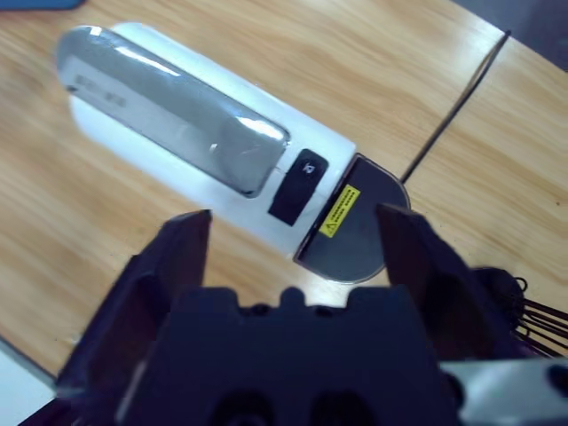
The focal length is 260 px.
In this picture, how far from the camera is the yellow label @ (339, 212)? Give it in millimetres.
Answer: Depth: 219mm.
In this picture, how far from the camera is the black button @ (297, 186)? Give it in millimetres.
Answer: Depth: 166mm.
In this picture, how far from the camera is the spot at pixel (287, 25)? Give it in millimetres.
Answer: Depth: 385mm.
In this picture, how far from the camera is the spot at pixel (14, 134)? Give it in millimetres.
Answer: Depth: 403mm.
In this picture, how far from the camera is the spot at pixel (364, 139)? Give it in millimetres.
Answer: Depth: 383mm.
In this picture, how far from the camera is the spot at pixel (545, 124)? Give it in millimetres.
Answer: Depth: 371mm.
